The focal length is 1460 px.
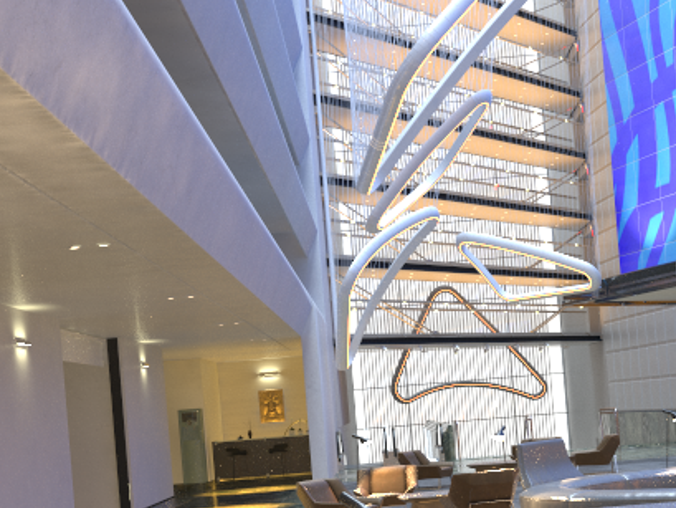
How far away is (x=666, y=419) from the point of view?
5353 centimetres

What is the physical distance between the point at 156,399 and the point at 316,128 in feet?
64.7

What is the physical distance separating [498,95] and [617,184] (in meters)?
18.3

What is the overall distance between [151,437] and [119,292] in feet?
40.1

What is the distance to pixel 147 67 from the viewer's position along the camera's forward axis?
10223 millimetres

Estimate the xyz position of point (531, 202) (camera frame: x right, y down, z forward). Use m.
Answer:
(7.61, -1.98, 58.16)

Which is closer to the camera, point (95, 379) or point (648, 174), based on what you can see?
point (95, 379)

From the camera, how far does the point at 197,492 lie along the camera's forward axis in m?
34.8

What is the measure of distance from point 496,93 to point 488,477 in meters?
43.9

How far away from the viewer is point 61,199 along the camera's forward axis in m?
11.4

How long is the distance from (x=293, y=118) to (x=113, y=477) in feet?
38.0

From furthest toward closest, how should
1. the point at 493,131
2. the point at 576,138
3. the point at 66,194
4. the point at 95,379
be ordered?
1. the point at 576,138
2. the point at 493,131
3. the point at 95,379
4. the point at 66,194

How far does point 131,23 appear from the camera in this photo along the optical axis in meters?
9.48

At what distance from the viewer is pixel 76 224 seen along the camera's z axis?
12799 millimetres

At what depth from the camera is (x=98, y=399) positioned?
93.1 feet

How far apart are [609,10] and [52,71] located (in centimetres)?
3716

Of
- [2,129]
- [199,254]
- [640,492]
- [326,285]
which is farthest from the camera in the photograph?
[326,285]

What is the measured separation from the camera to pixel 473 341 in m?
53.1

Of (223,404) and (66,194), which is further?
(223,404)

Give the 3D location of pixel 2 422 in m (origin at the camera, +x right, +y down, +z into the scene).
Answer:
(-4.38, 2.20, 19.00)

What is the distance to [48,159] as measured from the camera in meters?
9.74

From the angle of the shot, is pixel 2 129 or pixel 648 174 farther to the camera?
pixel 648 174

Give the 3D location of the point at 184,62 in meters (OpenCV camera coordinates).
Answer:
(-2.17, -2.68, 21.05)
